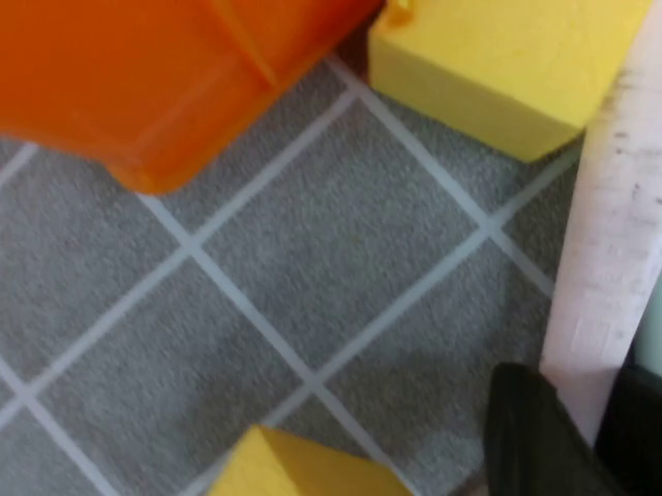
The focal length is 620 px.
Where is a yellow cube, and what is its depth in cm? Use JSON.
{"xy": [515, 72], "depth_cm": 9.5}
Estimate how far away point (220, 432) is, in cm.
13.2
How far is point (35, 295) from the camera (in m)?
0.137
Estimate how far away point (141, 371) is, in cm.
13.4
